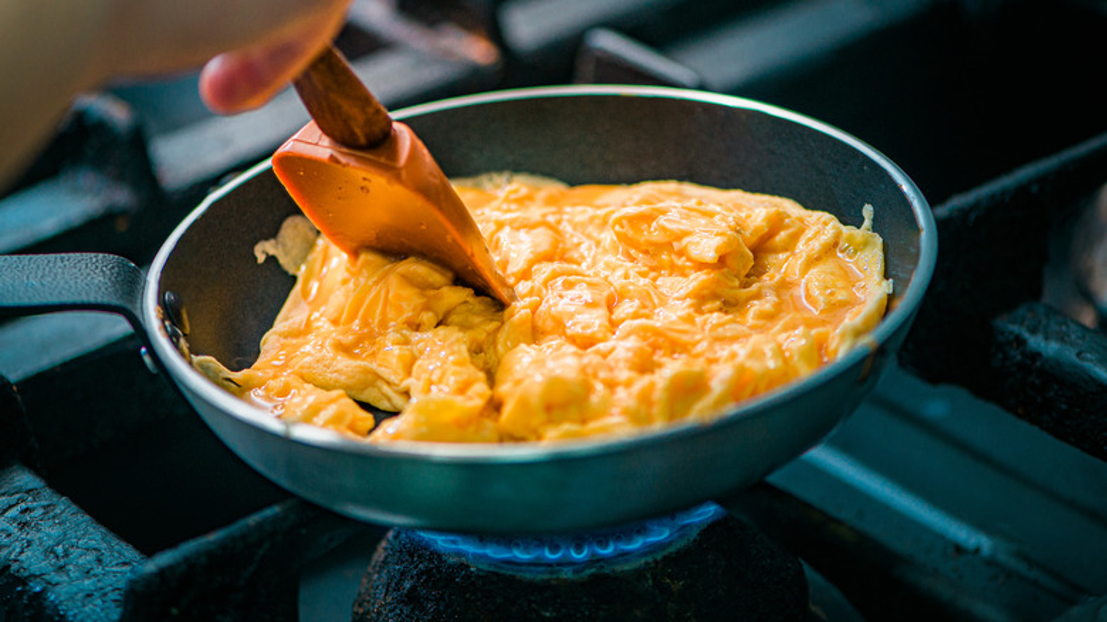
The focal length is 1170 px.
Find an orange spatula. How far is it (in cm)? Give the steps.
Pixel: (378, 181)
Edge pixels: (295, 87), (508, 303)
Size in the image = sqrt((508 - 295)^2 + (303 - 87)^2) = 303 px
Physical size ≈ 7.7 cm
Distance from the camera = focal length * physical size / size in the image = 1170 * 7.7 / 303 = 29.7 cm
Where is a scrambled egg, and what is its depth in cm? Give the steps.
Pixel: (576, 317)
Edge pixels: (202, 368), (883, 271)
Size in the image = sqrt((883 - 202)^2 + (368 - 271)^2) = 688 px
Physical size ≈ 18.1 cm
Distance from the camera = focal length * physical size / size in the image = 1170 * 18.1 / 688 = 30.8 cm
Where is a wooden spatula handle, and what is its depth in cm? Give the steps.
Pixel: (342, 102)
Edge pixels: (311, 64), (378, 144)
Size in the image = sqrt((378 - 311)^2 + (144 - 64)^2) = 104 px
Physical size ≈ 2.5 cm
Distance from the camera = focal length * physical size / size in the image = 1170 * 2.5 / 104 = 28.1 cm
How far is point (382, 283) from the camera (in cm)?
31.7
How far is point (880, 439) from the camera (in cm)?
39.5
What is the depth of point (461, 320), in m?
0.314
